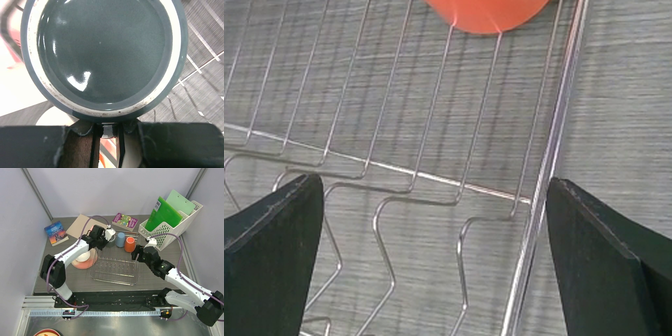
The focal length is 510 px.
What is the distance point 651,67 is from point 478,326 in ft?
0.574

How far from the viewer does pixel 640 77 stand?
280 mm

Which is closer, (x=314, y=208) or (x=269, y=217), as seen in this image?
(x=269, y=217)

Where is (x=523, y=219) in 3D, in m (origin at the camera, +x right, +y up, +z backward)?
(0.043, -0.029, -0.296)

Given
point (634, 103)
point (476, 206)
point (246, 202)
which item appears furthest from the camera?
point (246, 202)

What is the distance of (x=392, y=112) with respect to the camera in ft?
1.072

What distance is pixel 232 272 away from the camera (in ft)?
0.287

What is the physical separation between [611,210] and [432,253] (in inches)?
8.07

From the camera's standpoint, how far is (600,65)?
28.7 centimetres

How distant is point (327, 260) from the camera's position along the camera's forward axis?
0.334 meters

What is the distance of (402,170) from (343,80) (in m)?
0.076

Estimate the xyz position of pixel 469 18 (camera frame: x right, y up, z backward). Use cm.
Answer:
(1.1, 7.8, -26.3)

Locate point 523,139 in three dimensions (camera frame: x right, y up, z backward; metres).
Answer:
(0.044, 0.017, -0.299)

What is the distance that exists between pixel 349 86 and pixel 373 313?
0.475 feet

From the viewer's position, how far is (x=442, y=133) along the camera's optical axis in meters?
0.315

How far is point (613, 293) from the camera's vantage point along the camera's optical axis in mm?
95

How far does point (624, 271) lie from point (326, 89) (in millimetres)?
287

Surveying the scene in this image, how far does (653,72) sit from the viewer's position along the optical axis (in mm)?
278

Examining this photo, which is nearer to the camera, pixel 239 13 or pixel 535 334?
pixel 535 334

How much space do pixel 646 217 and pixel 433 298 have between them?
5.10 inches

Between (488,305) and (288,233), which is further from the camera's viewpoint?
(488,305)

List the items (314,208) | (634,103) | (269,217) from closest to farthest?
1. (269,217)
2. (314,208)
3. (634,103)

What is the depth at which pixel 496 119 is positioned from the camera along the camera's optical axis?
0.305 meters
